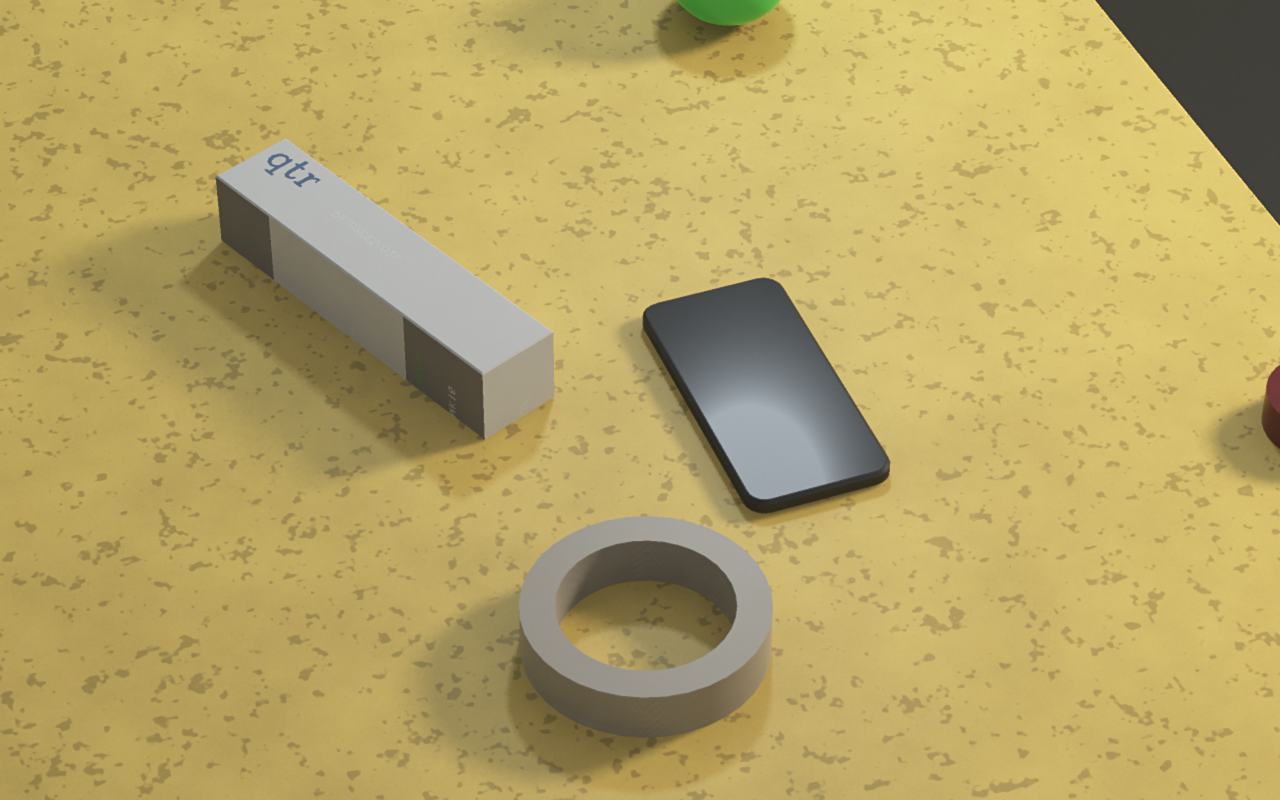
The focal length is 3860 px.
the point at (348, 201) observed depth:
1.77 meters.
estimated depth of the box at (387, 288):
1.73 meters.
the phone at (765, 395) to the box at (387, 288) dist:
0.18 meters.
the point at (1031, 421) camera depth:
1.72 meters.
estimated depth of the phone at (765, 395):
1.72 meters.
